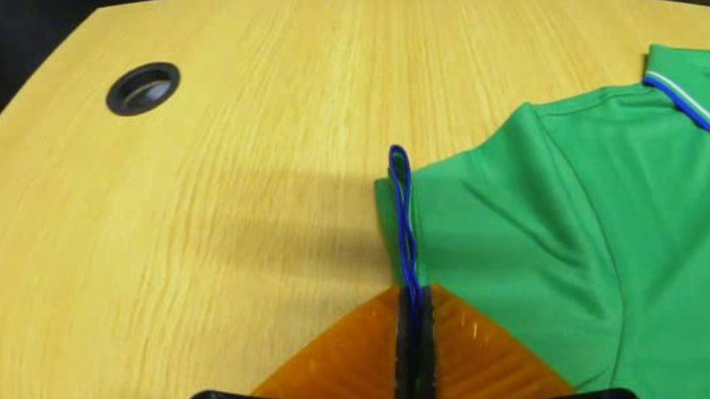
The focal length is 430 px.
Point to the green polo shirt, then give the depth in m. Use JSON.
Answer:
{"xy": [702, 260], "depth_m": 0.136}

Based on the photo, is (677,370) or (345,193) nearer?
(677,370)

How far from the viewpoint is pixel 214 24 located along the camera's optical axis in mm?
275

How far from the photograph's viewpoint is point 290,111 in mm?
212

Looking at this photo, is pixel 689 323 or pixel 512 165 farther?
pixel 512 165

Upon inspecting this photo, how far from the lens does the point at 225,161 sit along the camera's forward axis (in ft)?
0.635

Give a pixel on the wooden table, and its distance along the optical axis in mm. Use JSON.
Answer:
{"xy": [174, 235], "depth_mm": 170}

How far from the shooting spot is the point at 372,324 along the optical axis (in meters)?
0.128

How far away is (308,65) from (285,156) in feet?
0.256

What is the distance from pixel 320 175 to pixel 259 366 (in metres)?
0.095

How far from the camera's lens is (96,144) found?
0.207 meters

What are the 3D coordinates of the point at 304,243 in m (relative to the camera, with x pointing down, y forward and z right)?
(0.020, 0.165, -0.020)

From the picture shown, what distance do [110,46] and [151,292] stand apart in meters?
0.234

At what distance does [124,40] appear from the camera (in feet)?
0.902

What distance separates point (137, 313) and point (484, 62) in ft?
0.762

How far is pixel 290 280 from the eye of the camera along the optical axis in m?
0.156

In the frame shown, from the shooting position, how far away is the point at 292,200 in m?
0.178

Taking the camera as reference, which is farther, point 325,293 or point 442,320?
point 325,293

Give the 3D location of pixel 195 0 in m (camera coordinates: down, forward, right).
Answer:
(-0.181, 0.305, -0.144)
